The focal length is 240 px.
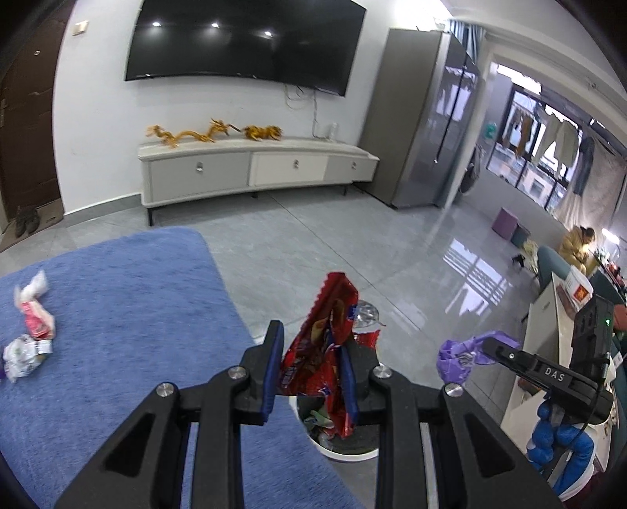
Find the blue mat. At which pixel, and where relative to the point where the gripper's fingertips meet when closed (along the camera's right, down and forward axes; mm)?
(129, 298), offset (-239, 11, 121)

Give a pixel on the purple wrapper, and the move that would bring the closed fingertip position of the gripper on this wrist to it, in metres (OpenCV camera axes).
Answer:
(457, 362), offset (0.138, 0.058, 0.051)

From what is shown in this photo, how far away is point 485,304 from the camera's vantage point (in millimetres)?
1222

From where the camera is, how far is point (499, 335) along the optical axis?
18.3cm

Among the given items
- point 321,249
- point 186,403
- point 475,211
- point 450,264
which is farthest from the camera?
point 475,211

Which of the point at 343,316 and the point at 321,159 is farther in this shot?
the point at 321,159

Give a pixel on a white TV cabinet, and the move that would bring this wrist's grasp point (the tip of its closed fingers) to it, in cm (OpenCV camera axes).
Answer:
[255, 168], offset (-33.0, -60.4, 121.1)

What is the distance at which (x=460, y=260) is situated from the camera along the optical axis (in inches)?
63.08

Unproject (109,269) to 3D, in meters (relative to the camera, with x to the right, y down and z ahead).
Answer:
(-0.305, 0.010, 0.271)

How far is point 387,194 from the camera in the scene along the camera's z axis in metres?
2.004

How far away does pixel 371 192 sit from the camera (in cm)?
213.2

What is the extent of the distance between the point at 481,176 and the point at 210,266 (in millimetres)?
4214

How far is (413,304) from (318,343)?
43.93 inches

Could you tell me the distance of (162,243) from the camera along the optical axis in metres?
0.343

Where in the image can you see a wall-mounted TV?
(247, 43)

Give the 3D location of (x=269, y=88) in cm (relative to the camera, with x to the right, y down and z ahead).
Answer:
(-27.1, -117.1, 128.3)

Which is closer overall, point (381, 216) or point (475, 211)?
point (381, 216)

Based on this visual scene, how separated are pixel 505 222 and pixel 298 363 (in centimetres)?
360.7

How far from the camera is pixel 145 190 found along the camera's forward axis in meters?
0.988

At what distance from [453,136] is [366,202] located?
125.6 centimetres

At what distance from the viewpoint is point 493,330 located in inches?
41.18

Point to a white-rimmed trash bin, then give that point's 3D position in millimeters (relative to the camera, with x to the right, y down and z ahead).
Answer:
[345, 454], at (67, 362, 346)

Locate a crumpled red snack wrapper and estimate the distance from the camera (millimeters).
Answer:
(325,341), 103 millimeters
